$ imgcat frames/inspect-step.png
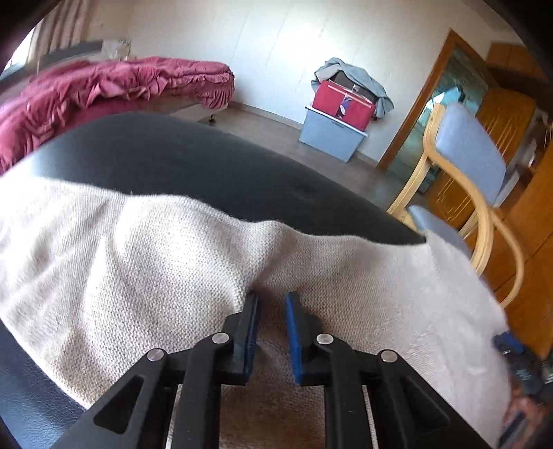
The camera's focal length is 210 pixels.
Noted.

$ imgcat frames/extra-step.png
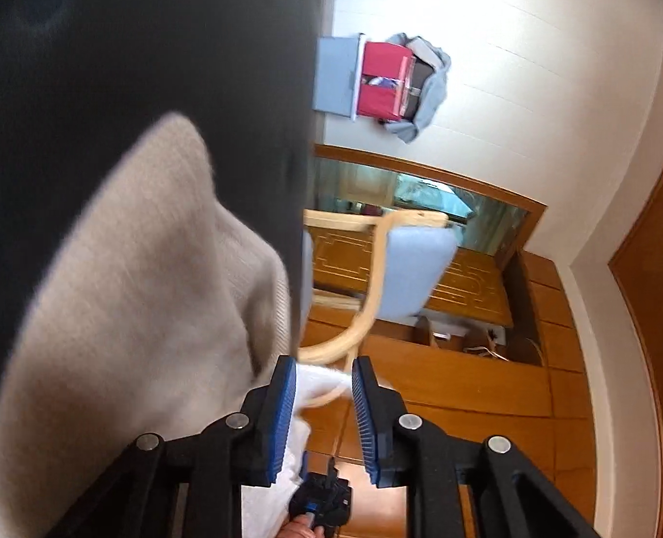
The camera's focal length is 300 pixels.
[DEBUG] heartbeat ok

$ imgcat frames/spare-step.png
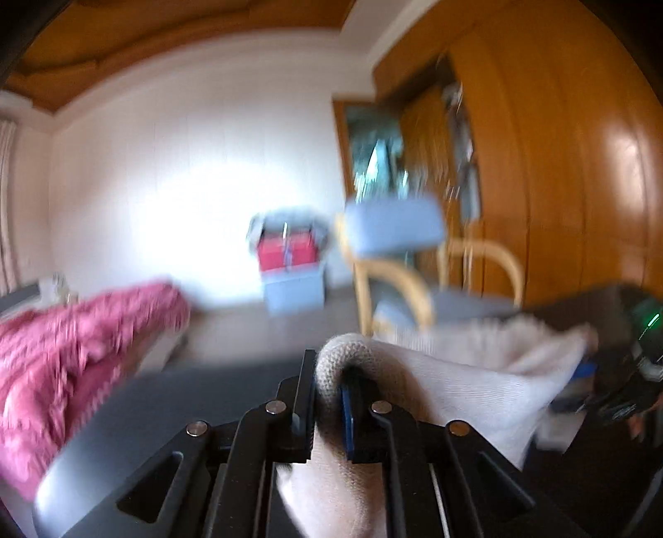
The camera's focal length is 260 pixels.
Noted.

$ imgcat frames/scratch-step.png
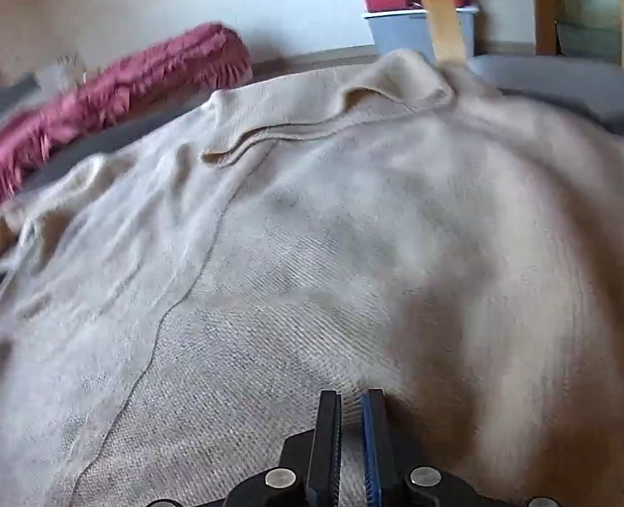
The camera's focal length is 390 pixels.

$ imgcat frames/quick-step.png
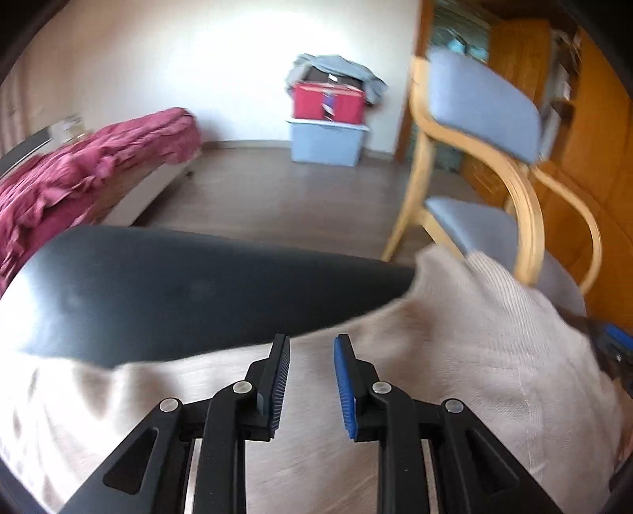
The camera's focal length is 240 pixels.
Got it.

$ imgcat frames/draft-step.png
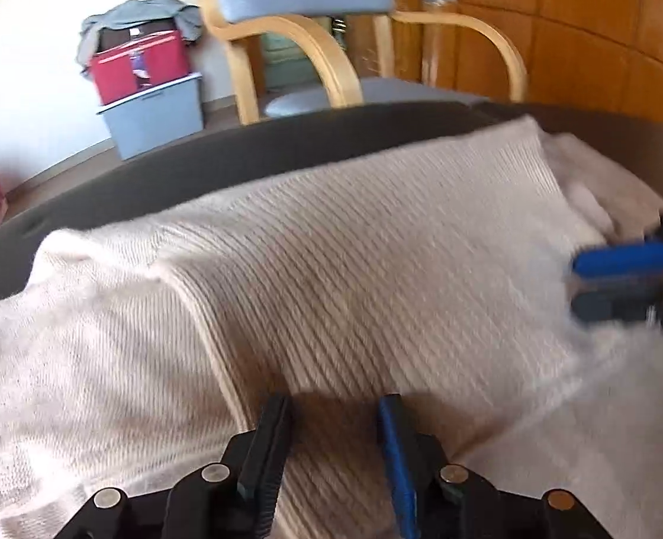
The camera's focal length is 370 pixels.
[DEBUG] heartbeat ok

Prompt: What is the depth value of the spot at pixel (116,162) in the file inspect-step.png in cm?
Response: 15.7

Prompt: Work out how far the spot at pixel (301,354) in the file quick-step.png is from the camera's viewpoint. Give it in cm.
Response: 13.6

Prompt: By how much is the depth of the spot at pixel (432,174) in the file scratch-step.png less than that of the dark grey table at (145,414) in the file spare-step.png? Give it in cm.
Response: 13.1

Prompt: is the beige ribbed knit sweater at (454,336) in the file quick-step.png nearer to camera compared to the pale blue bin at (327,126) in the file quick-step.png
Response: Yes

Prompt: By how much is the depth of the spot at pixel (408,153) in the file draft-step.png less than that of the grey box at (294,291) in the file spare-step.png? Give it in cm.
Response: 198.0

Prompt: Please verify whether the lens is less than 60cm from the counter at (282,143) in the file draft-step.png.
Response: Yes

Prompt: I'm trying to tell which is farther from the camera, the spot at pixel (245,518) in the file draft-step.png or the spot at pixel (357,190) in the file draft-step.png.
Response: spot at pixel (357,190) in the file draft-step.png

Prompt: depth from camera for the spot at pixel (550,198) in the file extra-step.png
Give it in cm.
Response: 212.1

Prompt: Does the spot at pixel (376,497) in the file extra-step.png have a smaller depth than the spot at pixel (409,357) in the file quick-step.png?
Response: No

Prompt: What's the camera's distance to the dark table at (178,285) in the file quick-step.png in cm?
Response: 17.5

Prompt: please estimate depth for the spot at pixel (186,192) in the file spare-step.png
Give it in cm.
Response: 211.7

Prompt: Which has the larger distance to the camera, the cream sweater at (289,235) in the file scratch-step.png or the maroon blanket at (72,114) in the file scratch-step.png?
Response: maroon blanket

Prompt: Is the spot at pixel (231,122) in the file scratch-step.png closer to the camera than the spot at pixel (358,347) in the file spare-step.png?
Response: No

